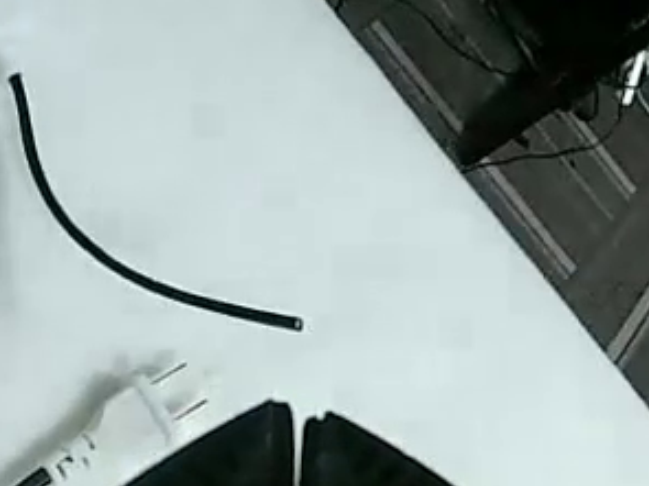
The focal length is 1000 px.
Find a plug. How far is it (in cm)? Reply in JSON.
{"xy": [144, 423], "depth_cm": 29.7}
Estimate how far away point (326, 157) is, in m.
0.379
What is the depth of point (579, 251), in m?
1.647
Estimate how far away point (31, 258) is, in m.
0.304
